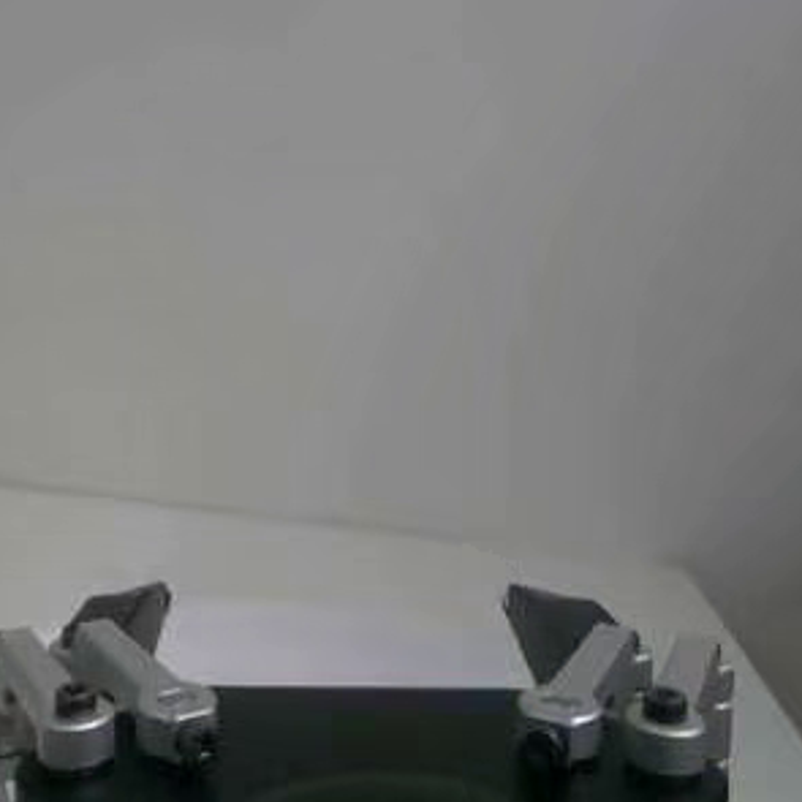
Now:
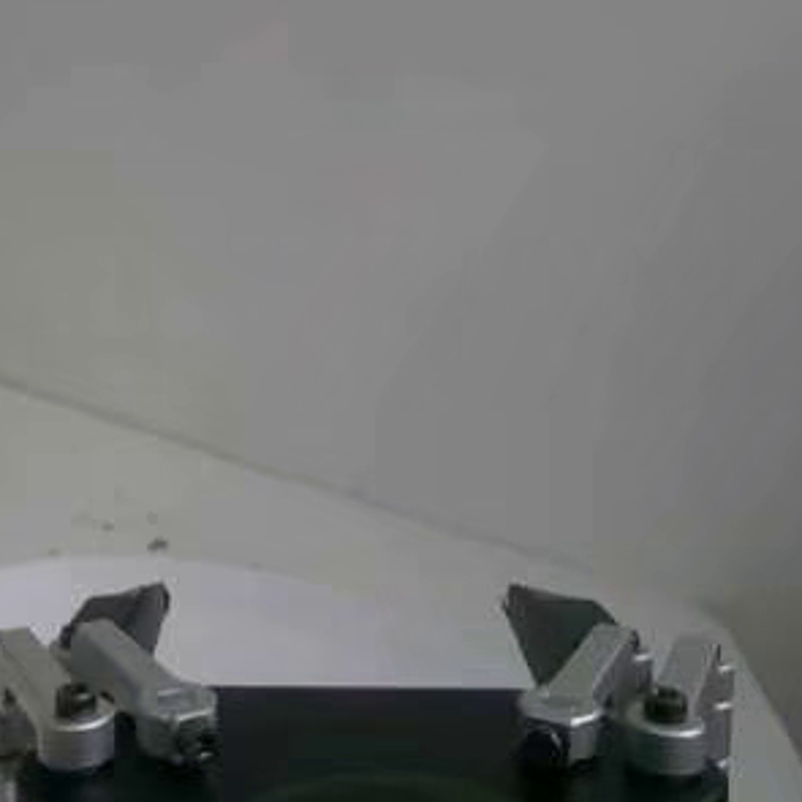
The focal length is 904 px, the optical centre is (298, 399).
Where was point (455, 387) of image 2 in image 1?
[405, 408]
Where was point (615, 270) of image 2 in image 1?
[523, 278]
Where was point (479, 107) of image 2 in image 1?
[374, 159]
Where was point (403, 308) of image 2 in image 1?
[344, 347]
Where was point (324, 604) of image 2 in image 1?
[315, 624]
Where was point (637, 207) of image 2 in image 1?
[530, 220]
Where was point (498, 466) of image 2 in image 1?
[458, 471]
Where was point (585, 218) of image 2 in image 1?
[487, 238]
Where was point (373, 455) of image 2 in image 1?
[345, 484]
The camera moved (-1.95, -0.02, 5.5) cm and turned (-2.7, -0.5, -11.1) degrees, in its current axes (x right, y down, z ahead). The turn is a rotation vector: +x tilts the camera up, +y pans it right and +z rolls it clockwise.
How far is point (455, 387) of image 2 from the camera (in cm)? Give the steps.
Match in image 1: (405, 408)
Lens distortion: small
Corrected for the turn = (405, 408) rotated by (2.7, 0.5, 11.1) degrees = (413, 387)
Parallax in x = 413 − 455 = -42 px
Pixels from centre = 413 − 298 = 115 px
Depth = (focal length × move right − pixels from centre × move ahead) / parallax = (904 × (-1.95) − 115 × 5.5) / (-42) = (-1762.8 − 632.5) / (-42) = -2395.3 / (-42) = 57.0 cm
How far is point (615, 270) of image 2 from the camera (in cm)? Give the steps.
Match in image 1: (523, 278)
Lens distortion: small
Corrected for the turn = (523, 278) rotated by (2.7, 0.5, 11.1) degrees = (556, 281)
Parallax in x = 556 − 615 = -59 px
Pixels from centre = 556 − 298 = 258 px
Depth = (focal length × move right − pixels from centre × move ahead) / parallax = (904 × (-1.95) − 258 × 5.5) / (-59) = (-1762.8 − 1419) / (-59) = -3181.8 / (-59) = 53.9 cm
